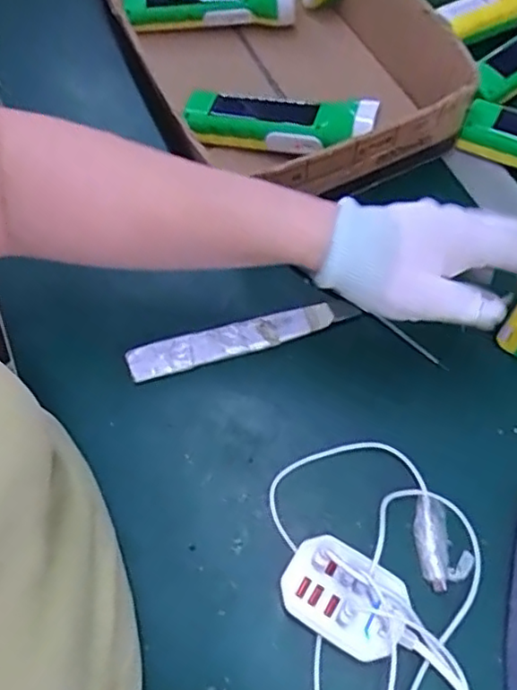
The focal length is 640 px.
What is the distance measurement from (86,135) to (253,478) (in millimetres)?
248

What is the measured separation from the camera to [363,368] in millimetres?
472

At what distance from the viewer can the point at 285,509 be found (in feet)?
1.398

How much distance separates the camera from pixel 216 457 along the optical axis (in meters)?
0.452

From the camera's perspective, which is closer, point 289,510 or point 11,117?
point 11,117

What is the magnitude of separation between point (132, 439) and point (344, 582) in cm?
18.0

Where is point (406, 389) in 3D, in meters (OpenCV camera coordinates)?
(0.108, 0.032, 0.466)

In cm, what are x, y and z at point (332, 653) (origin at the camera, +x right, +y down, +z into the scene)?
(4.5, 18.9, 39.0)

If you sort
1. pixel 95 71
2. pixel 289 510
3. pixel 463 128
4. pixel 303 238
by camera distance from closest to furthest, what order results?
1. pixel 303 238
2. pixel 289 510
3. pixel 463 128
4. pixel 95 71

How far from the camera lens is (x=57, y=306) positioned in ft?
1.648

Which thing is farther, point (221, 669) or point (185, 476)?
point (185, 476)

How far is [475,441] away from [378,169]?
0.227m

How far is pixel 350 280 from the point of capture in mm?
371

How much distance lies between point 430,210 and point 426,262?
3.5cm

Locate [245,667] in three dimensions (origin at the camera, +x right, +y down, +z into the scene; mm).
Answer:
(-8, 196, 387)

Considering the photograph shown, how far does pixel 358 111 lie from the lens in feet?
1.682

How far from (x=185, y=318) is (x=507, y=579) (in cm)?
28.7

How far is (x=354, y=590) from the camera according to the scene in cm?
37.6

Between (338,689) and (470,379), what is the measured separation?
0.226 m

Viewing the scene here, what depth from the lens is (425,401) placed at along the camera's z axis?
0.461 m

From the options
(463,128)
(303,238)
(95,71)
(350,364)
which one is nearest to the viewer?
(303,238)

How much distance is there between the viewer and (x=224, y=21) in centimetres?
63.3

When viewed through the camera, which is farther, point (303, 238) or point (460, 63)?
point (460, 63)
